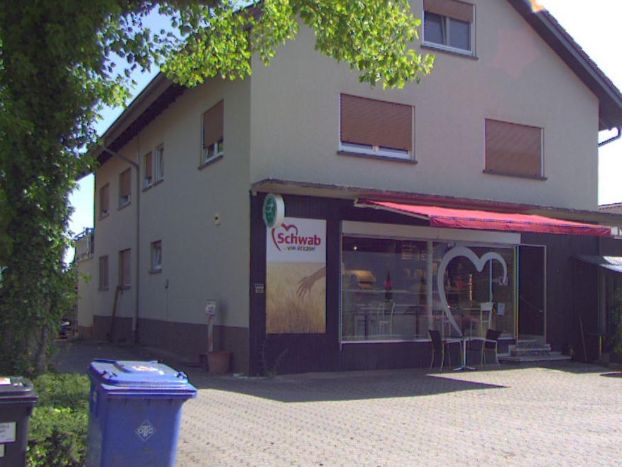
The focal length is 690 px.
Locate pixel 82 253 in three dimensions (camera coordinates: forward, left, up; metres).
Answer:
(29.50, 9.69, -0.83)

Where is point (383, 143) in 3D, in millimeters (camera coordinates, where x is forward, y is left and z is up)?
(15682, -1618, 1918)

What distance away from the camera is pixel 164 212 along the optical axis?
18.9 metres

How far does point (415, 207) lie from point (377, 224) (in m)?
2.09

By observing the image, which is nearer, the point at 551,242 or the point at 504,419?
the point at 504,419

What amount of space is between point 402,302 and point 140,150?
917cm

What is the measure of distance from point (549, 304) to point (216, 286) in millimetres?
8466

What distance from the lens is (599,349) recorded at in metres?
18.0

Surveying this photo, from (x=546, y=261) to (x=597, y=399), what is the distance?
23.3ft

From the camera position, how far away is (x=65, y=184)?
7.70 meters

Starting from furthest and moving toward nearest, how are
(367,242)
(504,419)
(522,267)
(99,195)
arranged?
(99,195)
(367,242)
(522,267)
(504,419)

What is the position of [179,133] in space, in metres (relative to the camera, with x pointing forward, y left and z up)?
(17.83, 3.34, 2.39)

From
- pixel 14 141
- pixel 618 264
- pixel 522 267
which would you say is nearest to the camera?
pixel 14 141

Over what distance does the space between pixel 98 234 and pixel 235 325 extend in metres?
14.5

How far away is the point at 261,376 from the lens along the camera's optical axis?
41.9ft

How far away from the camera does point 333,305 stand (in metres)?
14.5

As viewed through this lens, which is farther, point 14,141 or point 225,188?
point 225,188

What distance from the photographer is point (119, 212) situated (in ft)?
77.5

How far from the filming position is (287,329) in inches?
548

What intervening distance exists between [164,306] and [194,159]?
4207 millimetres

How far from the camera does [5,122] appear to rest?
272 inches

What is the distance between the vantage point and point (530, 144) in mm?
17595

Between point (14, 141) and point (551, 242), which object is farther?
point (551, 242)
